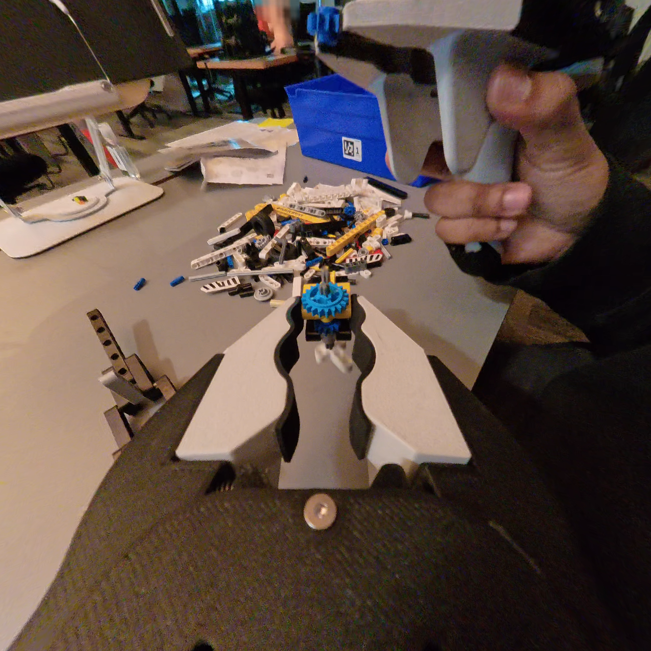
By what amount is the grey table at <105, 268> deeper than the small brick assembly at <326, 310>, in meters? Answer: 0.203
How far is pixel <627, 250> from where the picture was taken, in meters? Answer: 0.173
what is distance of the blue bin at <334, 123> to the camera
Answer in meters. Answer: 0.432
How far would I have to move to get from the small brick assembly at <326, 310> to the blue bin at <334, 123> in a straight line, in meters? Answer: 0.439
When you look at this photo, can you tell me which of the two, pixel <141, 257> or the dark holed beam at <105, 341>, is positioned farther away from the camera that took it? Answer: pixel <141, 257>
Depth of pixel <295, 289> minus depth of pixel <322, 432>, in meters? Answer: 0.086
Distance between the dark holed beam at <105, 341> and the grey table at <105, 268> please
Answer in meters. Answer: 0.164
